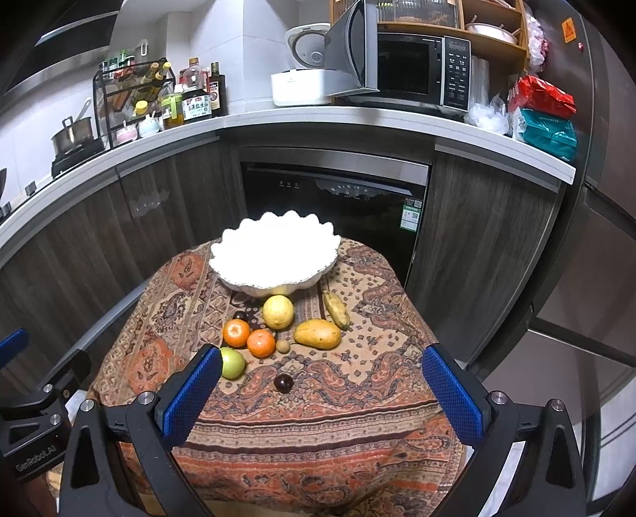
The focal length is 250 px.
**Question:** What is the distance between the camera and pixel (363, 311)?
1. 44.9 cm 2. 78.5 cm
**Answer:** 1.

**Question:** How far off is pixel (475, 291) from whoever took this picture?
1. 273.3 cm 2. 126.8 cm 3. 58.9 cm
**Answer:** 3.

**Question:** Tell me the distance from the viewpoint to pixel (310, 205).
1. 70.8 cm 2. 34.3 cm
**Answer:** 1.

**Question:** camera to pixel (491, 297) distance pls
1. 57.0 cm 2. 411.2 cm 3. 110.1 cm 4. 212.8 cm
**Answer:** 1.

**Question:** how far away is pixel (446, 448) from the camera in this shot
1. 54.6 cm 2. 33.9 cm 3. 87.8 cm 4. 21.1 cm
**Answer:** 4.

